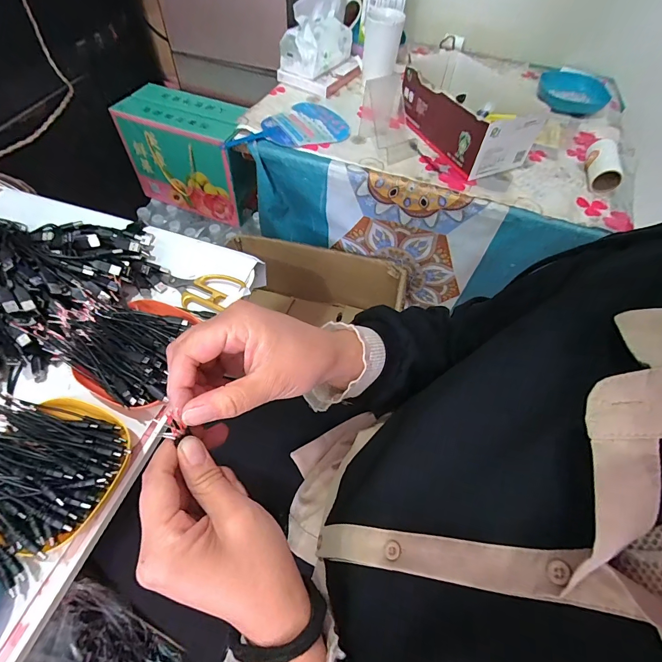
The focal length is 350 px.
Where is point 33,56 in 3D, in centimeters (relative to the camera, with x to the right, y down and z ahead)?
(-55.7, -50.9, 66.4)

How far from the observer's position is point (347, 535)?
0.26m

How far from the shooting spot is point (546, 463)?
20.4cm

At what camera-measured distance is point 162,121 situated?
831 millimetres

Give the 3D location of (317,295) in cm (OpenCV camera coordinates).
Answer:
(-4.1, -8.9, 93.1)

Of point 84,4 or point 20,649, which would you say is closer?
point 20,649

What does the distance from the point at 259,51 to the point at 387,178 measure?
1.434 feet

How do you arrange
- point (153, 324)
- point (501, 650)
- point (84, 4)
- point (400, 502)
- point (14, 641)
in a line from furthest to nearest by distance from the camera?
point (84, 4), point (153, 324), point (14, 641), point (400, 502), point (501, 650)

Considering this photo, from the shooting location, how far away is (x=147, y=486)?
0.610 ft

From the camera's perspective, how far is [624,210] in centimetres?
63.0

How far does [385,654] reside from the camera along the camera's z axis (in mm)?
204

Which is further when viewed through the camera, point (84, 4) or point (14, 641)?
point (84, 4)

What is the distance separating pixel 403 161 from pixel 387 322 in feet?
1.50

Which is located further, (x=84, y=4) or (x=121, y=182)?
(x=121, y=182)

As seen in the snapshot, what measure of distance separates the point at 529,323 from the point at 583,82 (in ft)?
2.96

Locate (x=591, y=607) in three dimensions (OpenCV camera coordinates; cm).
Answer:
(12.0, 12.9, 16.4)

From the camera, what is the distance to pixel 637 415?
159 mm

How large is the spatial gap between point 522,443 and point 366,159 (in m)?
0.60

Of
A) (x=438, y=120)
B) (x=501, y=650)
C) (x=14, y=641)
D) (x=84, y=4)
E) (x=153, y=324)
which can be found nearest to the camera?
(x=501, y=650)

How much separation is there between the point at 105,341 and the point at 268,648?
0.35 metres

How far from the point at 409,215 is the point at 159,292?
467mm

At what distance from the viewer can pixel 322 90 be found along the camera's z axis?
0.79 meters

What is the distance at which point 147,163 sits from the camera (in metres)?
0.94
